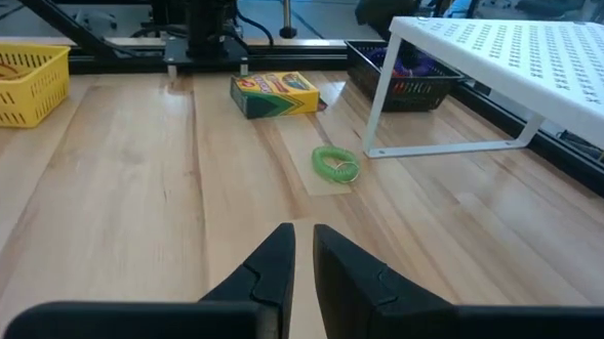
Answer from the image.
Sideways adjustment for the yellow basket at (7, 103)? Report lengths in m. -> left 0.278
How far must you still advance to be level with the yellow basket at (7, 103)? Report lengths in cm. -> 23.7
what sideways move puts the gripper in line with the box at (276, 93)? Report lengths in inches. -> left 0.5
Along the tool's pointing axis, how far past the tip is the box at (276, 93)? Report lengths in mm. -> 318
